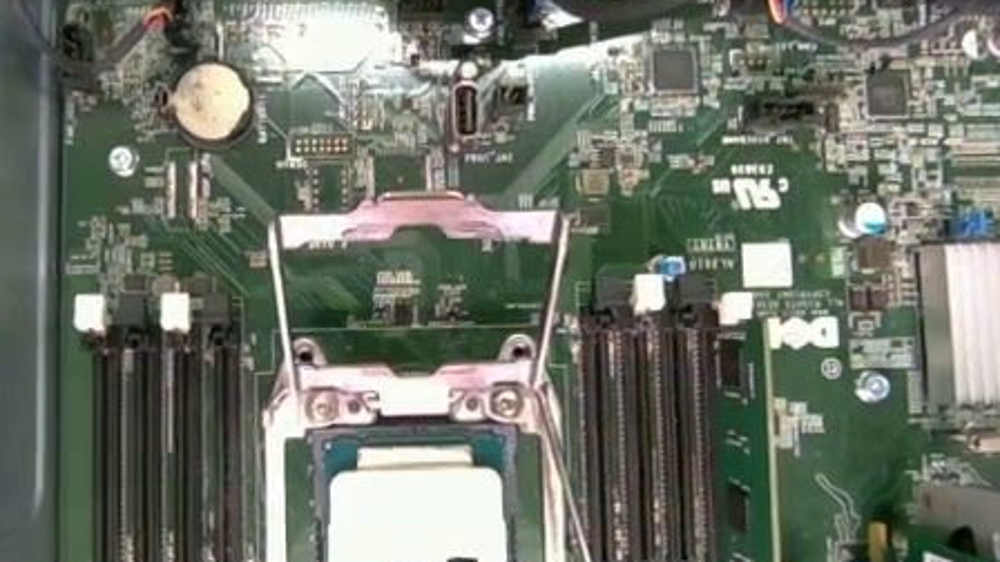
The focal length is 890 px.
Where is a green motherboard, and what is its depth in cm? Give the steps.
Position in the image: (728, 188)
Endpoints: (62, 365), (925, 385)
Apparent size = sqrt((925 - 62)^2 + (385 - 365)^2) = 863 px
Physical size ≈ 22.5 cm
Distance from the camera = focal length * physical size / apparent size = 890 * 22.5 / 863 = 23.2 cm
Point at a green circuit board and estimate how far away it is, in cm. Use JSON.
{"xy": [708, 143], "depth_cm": 23.6}
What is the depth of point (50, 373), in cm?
22.2
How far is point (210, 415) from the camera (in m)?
0.23
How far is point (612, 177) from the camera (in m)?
0.23
